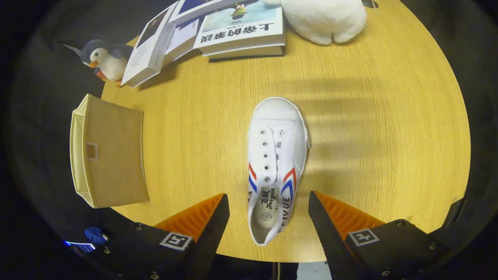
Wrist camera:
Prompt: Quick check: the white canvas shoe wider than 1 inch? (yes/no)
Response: Yes

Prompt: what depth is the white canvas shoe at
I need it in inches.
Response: 9.3 inches

